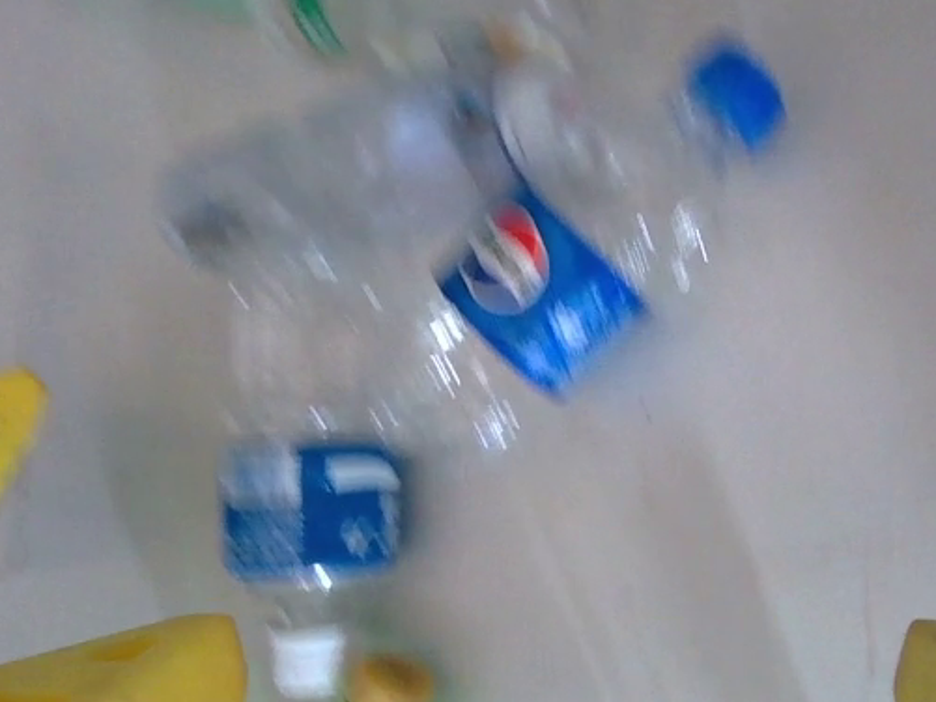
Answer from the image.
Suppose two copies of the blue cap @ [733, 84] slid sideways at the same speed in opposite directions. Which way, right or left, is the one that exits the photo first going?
Right.
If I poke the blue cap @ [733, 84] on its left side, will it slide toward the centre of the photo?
No.
